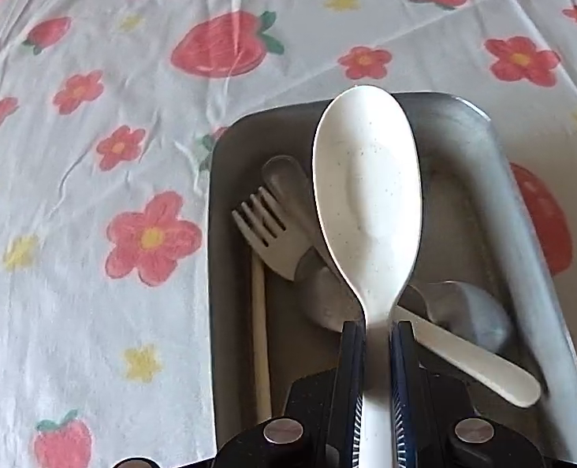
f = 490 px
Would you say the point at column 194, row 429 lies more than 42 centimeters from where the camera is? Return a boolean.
False

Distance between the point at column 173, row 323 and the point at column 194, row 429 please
About 5.2 centimeters

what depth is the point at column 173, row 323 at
About 22.3 centimeters

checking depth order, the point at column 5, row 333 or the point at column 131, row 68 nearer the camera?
The point at column 5, row 333

